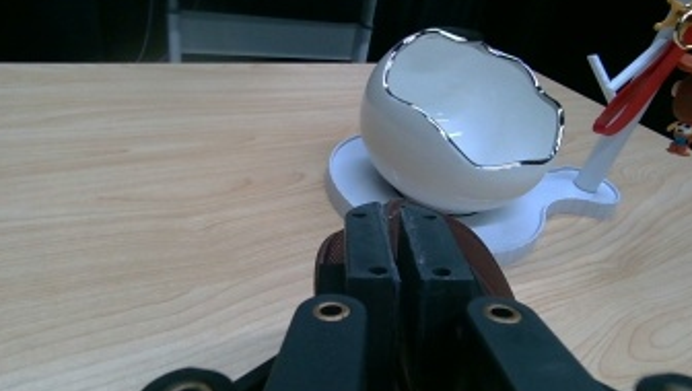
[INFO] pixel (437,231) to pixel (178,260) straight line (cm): 19.6
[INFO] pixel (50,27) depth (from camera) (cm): 143.3
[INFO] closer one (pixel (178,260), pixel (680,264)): pixel (178,260)
